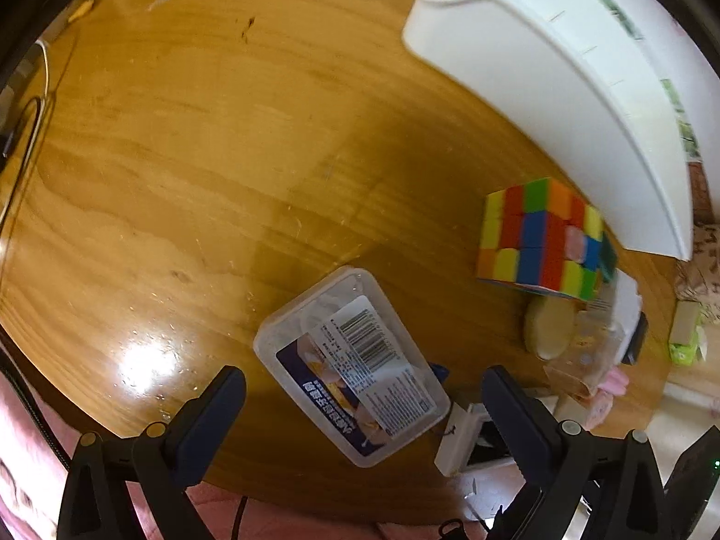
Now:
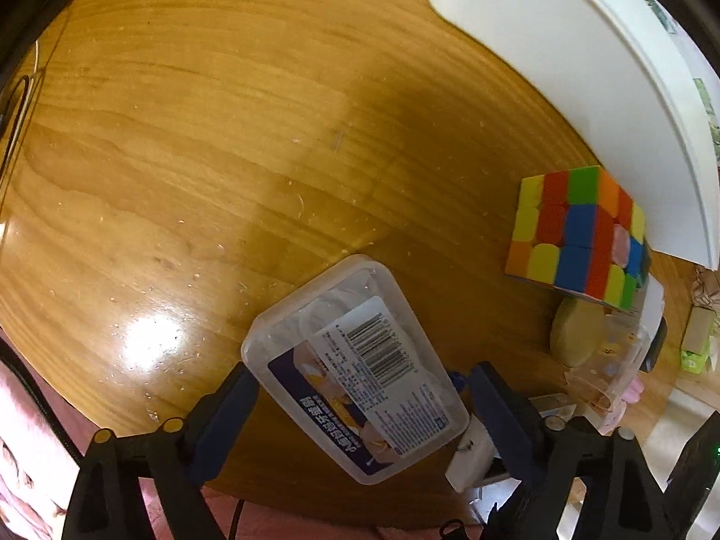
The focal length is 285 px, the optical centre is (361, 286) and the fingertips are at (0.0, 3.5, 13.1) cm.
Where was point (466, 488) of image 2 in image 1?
[453, 473]
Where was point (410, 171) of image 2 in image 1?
[388, 194]
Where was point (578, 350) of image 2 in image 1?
[551, 343]
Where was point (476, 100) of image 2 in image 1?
[445, 128]
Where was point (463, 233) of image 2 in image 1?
[436, 244]
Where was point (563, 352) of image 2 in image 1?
[536, 346]
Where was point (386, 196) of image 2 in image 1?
[369, 216]
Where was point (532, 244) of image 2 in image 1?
[497, 250]
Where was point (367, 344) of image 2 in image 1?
[356, 334]
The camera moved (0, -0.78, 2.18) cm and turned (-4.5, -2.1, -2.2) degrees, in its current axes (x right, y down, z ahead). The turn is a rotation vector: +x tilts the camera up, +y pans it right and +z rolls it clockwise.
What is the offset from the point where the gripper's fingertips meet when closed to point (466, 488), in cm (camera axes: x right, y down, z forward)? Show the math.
Same point in image 1: (453, 473)
Lens distortion: too large to triangulate
Depth by eye ≈ 12.1 cm
Right of the camera ≈ 5.8 cm
Down from the camera ≈ 11.2 cm
From the fingertips = (right, down, depth) - fingertips = (5.8, 11.2, 12.1) - (0.0, 3.5, 13.1) = (5.8, 7.7, -1.0) cm
Would closing now pinch that exact spot? no
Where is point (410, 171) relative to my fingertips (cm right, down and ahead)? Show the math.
Same point in image 1: (388, 194)
Lens distortion: small
Without the rotation = (388, 194) rotated by (4.5, 2.1, 2.2) degrees = (404, 169)
Disparity in x = 404 - 410 = -6 px, too small to triangulate
Depth by eye ≈ 11.2 cm
Right of the camera ≈ 2.1 cm
Down from the camera ≈ -4.9 cm
From the fingertips = (right, down, depth) - fingertips = (2.1, -4.9, 11.2) - (0.0, 3.5, 13.1) = (2.1, -8.4, -1.9) cm
Would closing now pinch that exact spot? no
